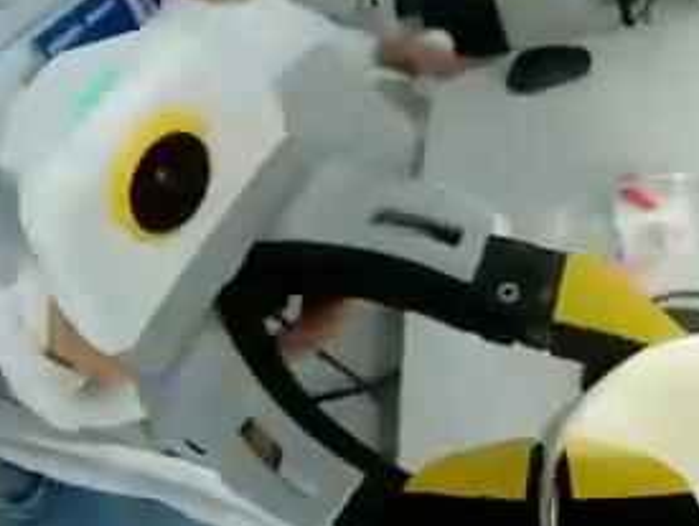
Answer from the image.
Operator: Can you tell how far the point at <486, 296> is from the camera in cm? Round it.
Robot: 13 centimetres
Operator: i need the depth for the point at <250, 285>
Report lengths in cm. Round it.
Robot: 15 centimetres
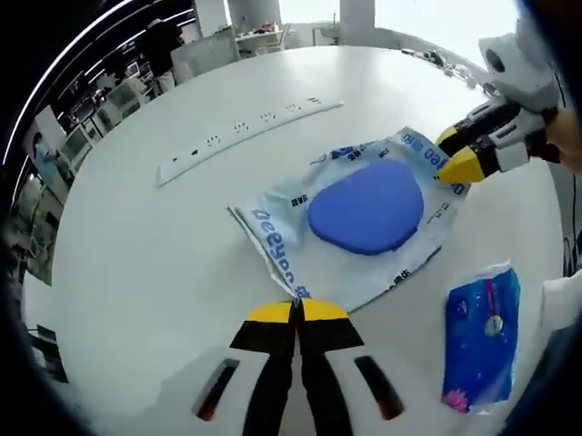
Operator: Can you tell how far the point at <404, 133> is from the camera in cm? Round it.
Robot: 17 centimetres
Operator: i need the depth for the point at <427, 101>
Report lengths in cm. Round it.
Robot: 29 centimetres
